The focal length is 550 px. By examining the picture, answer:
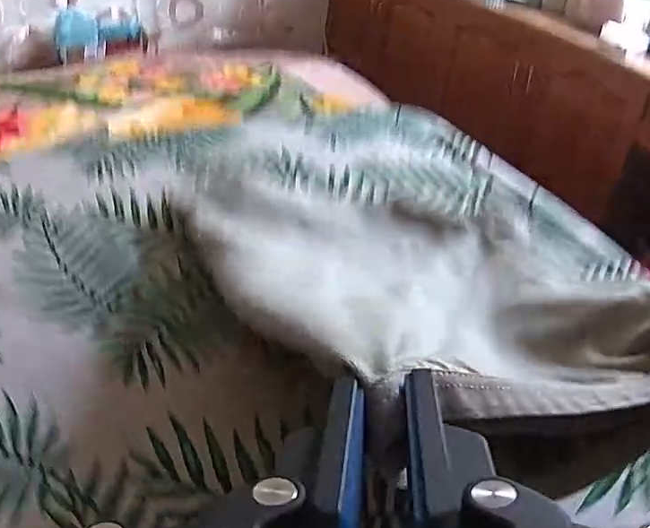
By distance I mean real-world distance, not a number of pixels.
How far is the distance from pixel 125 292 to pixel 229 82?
1.08m

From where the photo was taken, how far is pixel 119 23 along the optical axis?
175.5 cm

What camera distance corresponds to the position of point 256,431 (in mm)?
232

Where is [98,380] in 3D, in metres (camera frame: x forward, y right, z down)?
(0.242, -0.108, 0.055)

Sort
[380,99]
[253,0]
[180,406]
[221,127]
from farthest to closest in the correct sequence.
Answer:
[253,0] > [380,99] > [221,127] > [180,406]

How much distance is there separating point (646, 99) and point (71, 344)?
4.256 feet

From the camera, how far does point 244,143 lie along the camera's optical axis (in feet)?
1.47

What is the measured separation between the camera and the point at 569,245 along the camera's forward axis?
0.38 metres

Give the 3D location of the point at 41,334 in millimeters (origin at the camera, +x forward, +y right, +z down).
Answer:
(259, -147, 37)

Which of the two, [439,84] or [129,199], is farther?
[439,84]

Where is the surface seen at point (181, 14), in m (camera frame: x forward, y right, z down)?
(1.864, -0.551, -0.913)

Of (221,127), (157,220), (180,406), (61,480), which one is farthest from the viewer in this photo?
(221,127)

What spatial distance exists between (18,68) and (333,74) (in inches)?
46.80

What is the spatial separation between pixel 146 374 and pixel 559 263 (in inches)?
10.73

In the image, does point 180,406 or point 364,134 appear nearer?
point 180,406

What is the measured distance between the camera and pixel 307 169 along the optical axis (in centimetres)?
42.4

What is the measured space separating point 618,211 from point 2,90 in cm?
157.6

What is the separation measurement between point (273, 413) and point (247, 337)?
1.96 inches

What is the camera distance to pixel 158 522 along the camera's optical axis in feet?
0.63

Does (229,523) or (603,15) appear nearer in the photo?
(229,523)

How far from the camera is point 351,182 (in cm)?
41.8

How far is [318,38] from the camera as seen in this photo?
217.2 centimetres

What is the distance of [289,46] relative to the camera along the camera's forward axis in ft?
6.97
